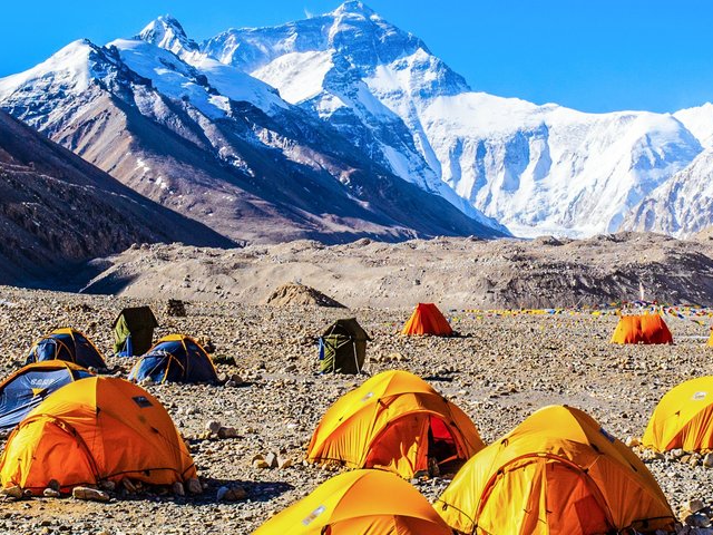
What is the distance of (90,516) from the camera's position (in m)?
11.4

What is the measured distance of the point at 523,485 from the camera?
10.4m

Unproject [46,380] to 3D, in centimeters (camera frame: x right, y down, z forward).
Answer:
(-484, 177, 1590)

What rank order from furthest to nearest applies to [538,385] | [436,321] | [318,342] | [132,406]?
[436,321] > [318,342] > [538,385] > [132,406]

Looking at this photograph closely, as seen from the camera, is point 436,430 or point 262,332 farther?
point 262,332

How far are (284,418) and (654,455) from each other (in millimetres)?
6572

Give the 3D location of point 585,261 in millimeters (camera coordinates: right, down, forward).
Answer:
(15423, -412, 67018)

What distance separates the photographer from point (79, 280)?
79.1 meters

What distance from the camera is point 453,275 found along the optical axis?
61.6 m

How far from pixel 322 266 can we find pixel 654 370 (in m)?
43.3

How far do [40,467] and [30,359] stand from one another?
11012mm

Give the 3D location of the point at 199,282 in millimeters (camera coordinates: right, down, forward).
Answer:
(-10173, 981, 65879)

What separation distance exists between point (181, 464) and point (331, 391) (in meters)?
8.36

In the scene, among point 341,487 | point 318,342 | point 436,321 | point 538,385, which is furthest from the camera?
point 436,321

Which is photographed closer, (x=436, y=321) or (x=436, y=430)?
(x=436, y=430)

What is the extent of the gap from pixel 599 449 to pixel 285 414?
857cm

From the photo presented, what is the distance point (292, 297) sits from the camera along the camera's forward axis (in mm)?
51879

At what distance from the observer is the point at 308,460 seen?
14293 millimetres

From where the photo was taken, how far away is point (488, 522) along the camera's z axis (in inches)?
407

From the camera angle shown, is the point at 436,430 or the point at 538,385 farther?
the point at 538,385

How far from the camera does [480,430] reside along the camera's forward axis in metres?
17.1

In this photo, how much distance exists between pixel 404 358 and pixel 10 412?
12963 millimetres

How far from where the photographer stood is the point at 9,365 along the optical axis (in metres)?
23.4
